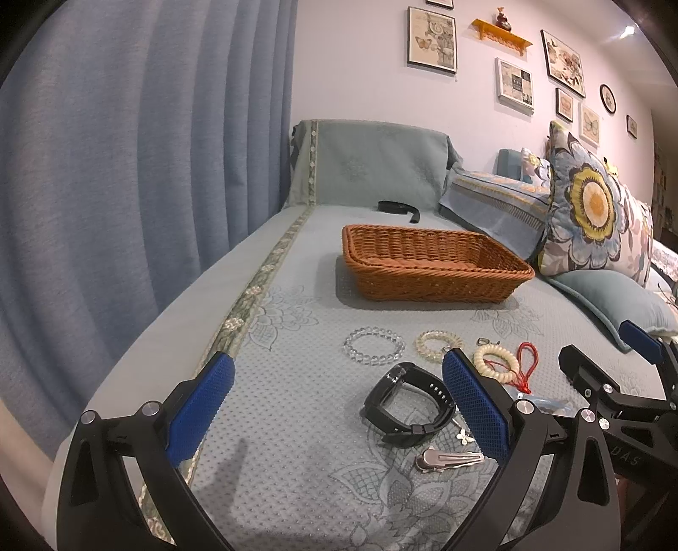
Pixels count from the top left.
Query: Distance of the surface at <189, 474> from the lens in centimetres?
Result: 12.2 cm.
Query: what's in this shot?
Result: A gripper view of a couch or bed with a pale patterned cover, holding a brown wicker basket, a black watch, some bracelets and a hair clip, with cushions and a curtain around it.
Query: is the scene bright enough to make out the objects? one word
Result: Yes
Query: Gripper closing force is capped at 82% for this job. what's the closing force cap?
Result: The closing force cap is 82%.
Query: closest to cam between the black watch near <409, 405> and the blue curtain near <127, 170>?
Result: The black watch, by the look of it.
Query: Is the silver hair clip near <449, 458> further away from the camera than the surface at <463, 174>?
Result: no
